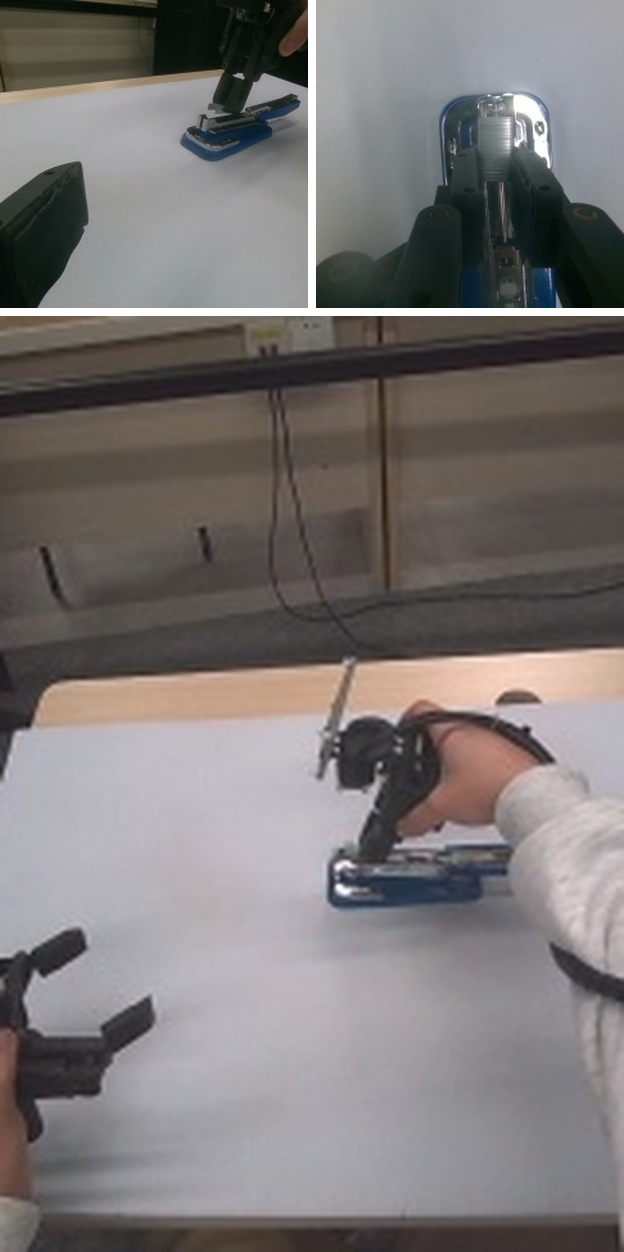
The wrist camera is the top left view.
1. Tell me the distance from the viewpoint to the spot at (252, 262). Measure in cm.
18.7 centimeters.
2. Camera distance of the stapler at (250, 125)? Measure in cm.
34.5 centimeters.
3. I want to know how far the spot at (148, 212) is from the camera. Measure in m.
0.223 meters.
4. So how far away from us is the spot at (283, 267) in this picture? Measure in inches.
7.3 inches.
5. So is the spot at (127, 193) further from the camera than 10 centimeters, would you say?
Yes.
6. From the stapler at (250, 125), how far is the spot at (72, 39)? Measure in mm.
1406 millimeters.
